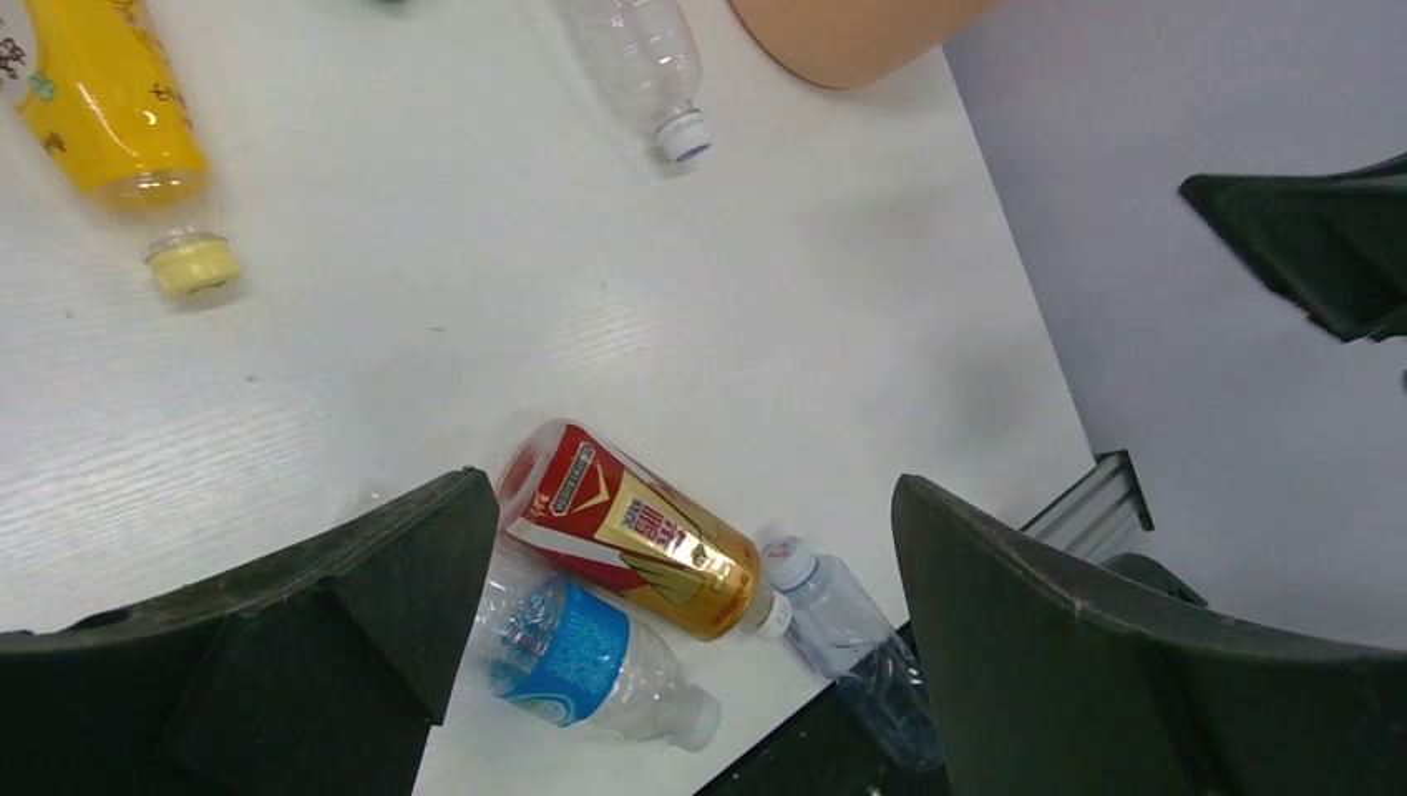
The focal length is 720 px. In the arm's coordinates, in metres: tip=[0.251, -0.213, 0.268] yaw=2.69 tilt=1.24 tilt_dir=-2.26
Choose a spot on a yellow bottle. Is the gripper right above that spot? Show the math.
Yellow bottle: pixel (90, 87)
Where the gripper would land: (413, 553)
Gap right in the picture ≈ -0.152 m
Gap up in the picture ≈ 0.169 m
Picture right, in the arm's axes = (cos(yaw), sin(yaw)) = (cos(2.69), sin(2.69)) = (-0.900, 0.436)
Picture up, in the arm's axes = (-sin(yaw), cos(yaw)) = (-0.436, -0.900)
Move = gap right × picture right + gap up × picture up = -0.152 × (-0.900, 0.436) + 0.169 × (-0.436, -0.900) = (0.063, -0.218) m
Target = tip + move = (0.251, -0.213) + (0.063, -0.218) = (0.314, -0.431) m
Distance to move = √(0.063² + (-0.218)²) = 0.227 m
Lined up (within 0.02 m)? 0.227 ≥ 0.02, so no
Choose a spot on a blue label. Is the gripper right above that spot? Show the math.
Blue label: pixel (564, 689)
Where the gripper would land: (413, 553)
Gap right in the picture ≈ 0.061 m
Gap up in the picture ≈ -0.062 m
Picture right, in the arm's axes = (cos(yaw), sin(yaw)) = (cos(2.69), sin(2.69)) = (-0.900, 0.436)
Picture up, in the arm's axes = (-sin(yaw), cos(yaw)) = (-0.436, -0.900)
Move = gap right × picture right + gap up × picture up = 0.061 × (-0.900, 0.436) + (-0.062) × (-0.436, -0.900) = (-0.028, 0.082) m
Target = tip + move = (0.251, -0.213) + (-0.028, 0.082) = (0.223, -0.131) m
Distance to move = √((-0.028)² + 0.082²) = 0.087 m
Lined up (within 0.02 m)? 0.087 ≥ 0.02, so no
